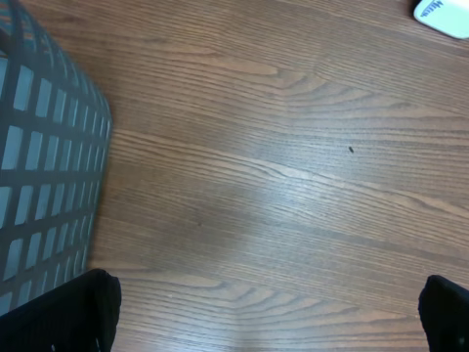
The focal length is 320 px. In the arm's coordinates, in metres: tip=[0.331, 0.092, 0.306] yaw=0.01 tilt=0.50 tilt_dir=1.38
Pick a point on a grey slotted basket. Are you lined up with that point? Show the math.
Grey slotted basket: pixel (32, 126)
Going straight down, the gripper lands at: (241, 211)
Error right in the image ≈ -0.142 m
Error up in the image ≈ 0.069 m
Image right, in the arm's axes = (cos(yaw), sin(yaw)) = (cos(0.01), sin(0.01)) = (1.000, 0.010)
Image up, in the arm's axes = (-sin(yaw), cos(yaw)) = (-0.010, 1.000)
Move = error right * image right + error up * image up = -0.142 * (1.000, 0.010) + 0.069 * (-0.010, 1.000) = (-0.143, 0.068) m
Goal = tip + move = (0.331, 0.092) + (-0.143, 0.068) = (0.188, 0.160) m
Distance to move = sqrt((-0.143)^2 + 0.068^2) = 0.158 m
Lined up (within 0.02 m)? 0.158 >= 0.02, so no
